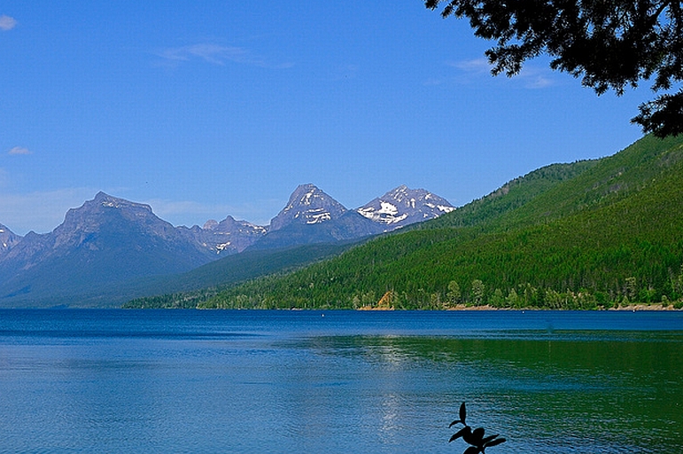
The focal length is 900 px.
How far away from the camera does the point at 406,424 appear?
43.0 m

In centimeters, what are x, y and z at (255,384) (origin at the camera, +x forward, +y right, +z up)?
(6485, -629, -1151)

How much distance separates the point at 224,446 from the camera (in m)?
37.1

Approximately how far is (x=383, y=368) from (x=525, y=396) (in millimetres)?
25086

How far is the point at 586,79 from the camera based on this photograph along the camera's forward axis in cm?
1186

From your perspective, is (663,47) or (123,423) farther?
(123,423)

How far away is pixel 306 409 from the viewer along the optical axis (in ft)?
163

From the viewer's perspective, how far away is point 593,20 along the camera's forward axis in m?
11.3

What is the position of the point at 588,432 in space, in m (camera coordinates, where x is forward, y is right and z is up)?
(39.70, 10.62, -8.90)

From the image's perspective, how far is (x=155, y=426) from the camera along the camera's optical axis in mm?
43283

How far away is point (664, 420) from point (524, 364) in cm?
3738

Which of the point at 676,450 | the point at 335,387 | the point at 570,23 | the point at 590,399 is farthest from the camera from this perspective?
the point at 335,387

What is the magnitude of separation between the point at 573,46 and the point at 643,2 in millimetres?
904

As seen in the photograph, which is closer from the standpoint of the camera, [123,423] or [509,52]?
[509,52]

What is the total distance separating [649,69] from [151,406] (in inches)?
1749

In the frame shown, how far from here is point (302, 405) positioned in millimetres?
51532

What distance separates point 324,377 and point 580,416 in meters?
29.1

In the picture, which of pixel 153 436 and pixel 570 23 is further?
pixel 153 436

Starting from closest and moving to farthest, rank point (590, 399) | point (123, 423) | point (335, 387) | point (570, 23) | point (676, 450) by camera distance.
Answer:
point (570, 23), point (676, 450), point (123, 423), point (590, 399), point (335, 387)

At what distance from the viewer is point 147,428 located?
4232 centimetres

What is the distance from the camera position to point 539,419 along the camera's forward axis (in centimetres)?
4394

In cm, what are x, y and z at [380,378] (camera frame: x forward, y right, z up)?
(6867, 293, -1156)

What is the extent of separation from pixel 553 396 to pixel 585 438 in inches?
654
